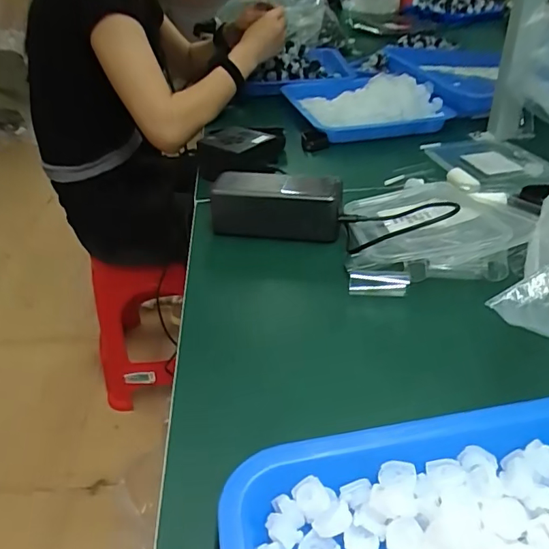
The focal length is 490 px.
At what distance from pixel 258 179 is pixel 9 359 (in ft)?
4.259

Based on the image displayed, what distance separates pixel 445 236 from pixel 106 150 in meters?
0.726

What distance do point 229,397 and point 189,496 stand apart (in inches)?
4.26

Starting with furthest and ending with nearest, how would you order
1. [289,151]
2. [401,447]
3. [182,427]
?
[289,151]
[182,427]
[401,447]

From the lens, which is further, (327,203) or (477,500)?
(327,203)

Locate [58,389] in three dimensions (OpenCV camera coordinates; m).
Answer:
(-0.623, 0.332, 1.416)

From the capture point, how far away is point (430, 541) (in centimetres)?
23.1

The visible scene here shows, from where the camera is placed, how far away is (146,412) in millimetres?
1311

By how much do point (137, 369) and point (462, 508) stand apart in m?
1.089

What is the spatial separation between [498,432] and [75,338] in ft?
4.965

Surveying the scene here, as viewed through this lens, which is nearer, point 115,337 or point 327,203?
point 327,203

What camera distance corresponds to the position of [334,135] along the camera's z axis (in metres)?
0.741

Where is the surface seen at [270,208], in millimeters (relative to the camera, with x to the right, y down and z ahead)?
(-4, -66, 490)

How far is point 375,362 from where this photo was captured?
460 mm

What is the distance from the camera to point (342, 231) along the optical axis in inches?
19.72

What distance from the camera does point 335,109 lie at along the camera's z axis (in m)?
0.777

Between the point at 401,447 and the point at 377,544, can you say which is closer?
the point at 377,544

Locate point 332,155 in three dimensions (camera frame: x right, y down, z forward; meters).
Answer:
(0.086, -0.178, 0.736)

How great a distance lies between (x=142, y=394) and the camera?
4.294 feet

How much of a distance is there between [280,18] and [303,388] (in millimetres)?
723

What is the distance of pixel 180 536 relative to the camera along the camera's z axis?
1.635ft

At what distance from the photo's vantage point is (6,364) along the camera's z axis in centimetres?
148.5

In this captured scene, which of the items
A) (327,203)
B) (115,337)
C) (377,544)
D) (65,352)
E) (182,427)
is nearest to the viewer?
(377,544)
